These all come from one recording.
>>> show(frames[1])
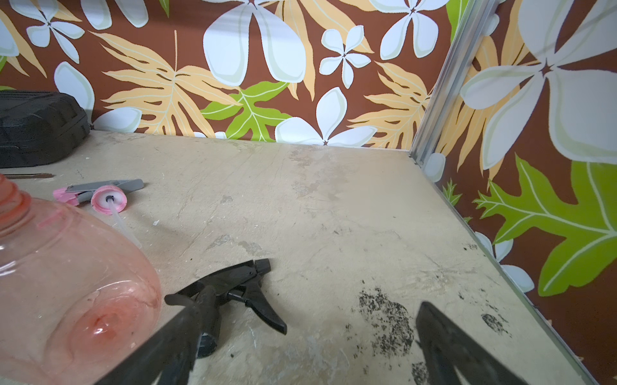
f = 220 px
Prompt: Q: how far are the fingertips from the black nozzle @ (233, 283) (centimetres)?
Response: ~12.7 cm

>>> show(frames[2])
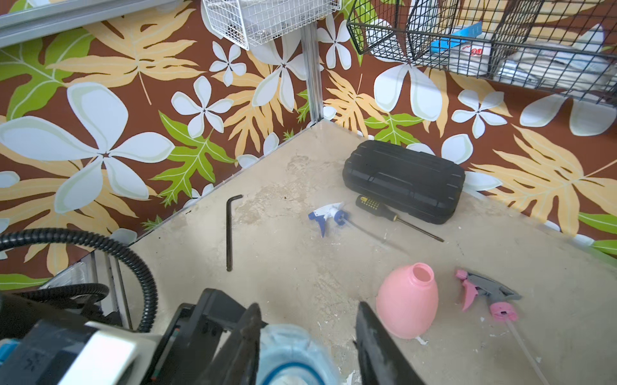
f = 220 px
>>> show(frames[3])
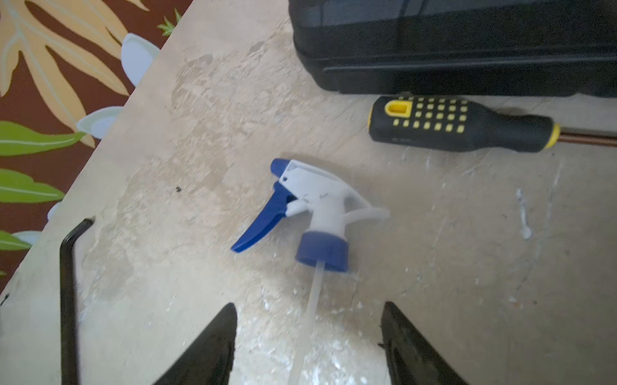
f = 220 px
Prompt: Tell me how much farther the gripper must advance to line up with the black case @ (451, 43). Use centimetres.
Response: ~6.7 cm

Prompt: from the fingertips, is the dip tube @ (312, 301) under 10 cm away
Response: yes

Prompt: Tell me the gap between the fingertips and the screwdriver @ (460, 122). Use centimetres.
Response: ~12.2 cm

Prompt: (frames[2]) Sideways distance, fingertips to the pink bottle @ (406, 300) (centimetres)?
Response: right: 12.9 cm

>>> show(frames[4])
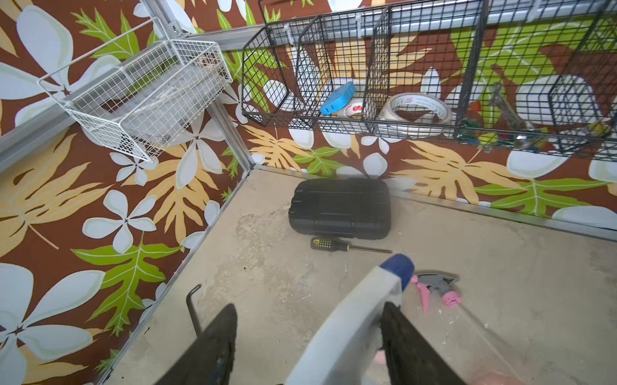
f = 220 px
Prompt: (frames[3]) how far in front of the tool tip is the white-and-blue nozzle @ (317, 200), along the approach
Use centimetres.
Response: ~6.3 cm

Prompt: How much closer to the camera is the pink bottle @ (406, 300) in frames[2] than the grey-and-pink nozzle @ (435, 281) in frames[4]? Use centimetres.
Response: 14.7 cm

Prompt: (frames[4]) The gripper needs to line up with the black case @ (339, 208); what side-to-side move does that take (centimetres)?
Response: right: 7.3 cm

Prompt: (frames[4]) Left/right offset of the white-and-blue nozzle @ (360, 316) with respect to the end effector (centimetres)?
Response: right: 1.9 cm

